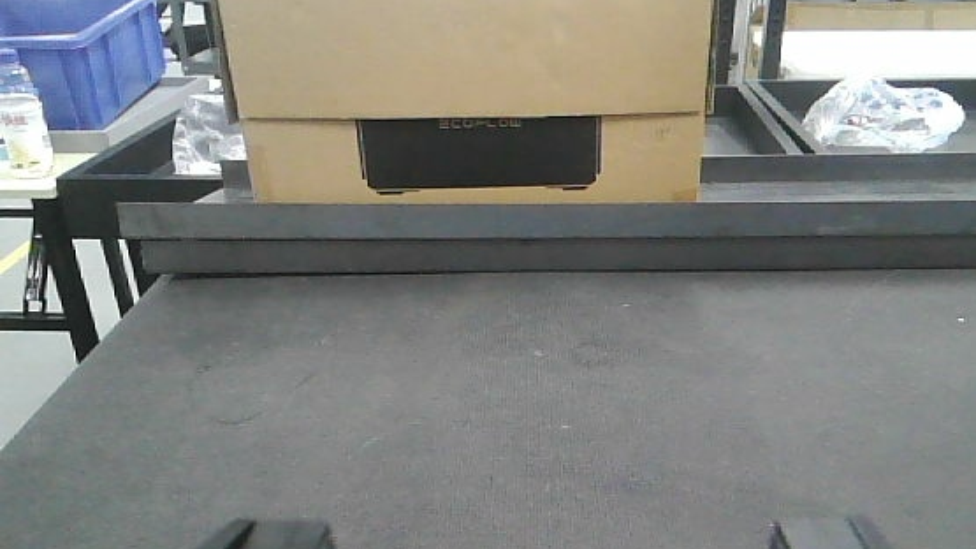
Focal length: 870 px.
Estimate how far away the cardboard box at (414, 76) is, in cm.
84.6
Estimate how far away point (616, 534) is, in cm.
56.6
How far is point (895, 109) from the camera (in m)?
1.623
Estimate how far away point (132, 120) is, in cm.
156.9
